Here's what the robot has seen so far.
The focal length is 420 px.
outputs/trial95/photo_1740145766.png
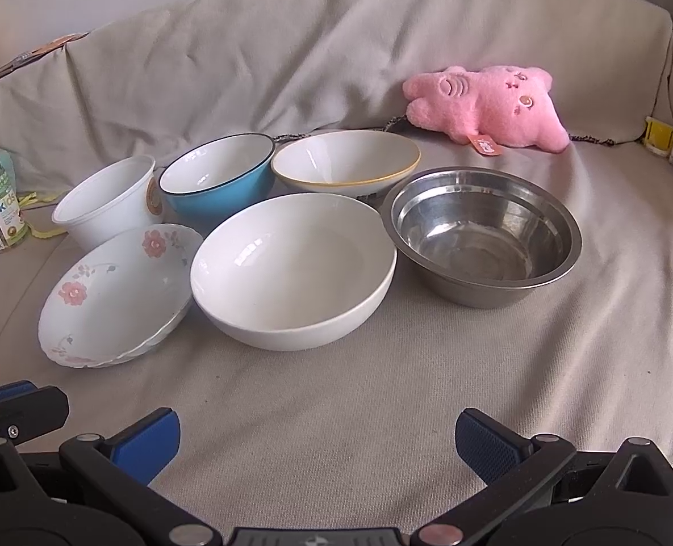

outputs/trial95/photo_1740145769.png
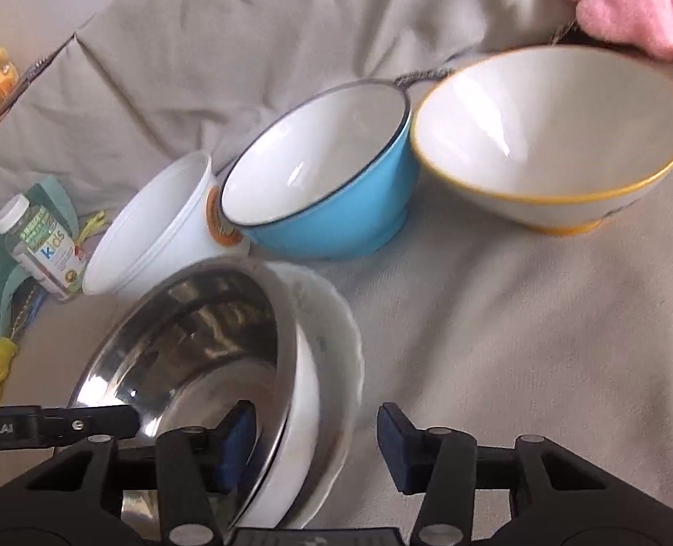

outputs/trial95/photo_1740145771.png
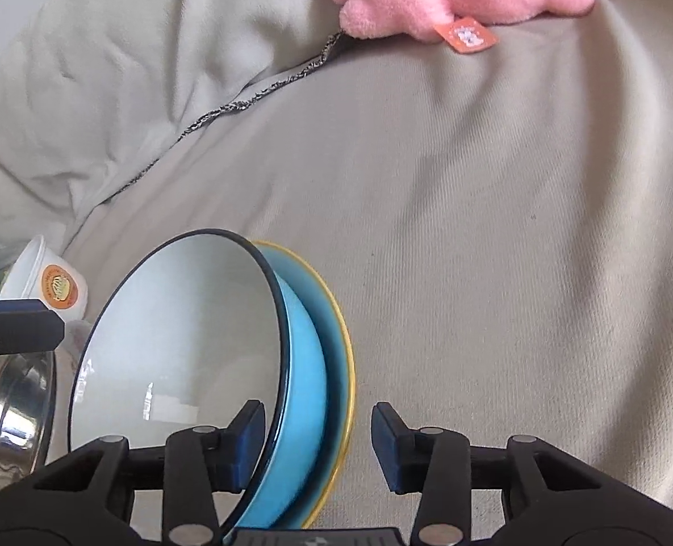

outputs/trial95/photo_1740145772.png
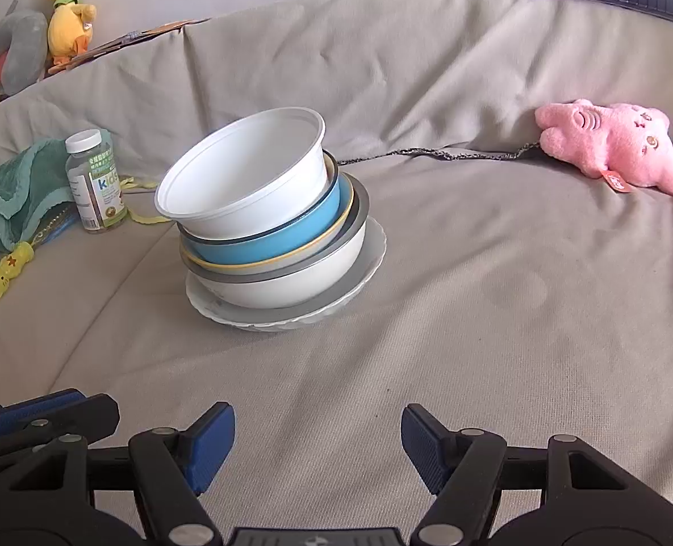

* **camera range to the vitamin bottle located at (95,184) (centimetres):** 56
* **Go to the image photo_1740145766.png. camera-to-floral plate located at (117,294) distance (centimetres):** 40
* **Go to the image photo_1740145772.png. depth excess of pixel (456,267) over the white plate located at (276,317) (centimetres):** 5
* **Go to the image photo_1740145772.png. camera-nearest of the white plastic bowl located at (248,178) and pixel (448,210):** white plastic bowl located at (248,178)
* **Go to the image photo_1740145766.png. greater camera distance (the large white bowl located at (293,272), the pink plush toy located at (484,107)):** pink plush toy
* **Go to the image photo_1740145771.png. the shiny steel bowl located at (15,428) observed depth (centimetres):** 28
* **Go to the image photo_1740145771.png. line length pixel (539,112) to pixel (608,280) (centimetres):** 13
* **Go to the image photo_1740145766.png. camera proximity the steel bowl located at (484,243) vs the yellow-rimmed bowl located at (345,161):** steel bowl
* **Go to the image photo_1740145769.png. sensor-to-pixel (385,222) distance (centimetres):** 24
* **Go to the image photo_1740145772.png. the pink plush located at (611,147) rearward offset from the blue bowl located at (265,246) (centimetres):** 19
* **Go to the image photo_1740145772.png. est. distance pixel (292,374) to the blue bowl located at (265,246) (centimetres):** 10
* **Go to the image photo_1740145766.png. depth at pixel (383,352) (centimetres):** 32
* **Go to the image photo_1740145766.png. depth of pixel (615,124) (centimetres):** 60
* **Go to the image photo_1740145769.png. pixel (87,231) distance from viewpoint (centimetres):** 63
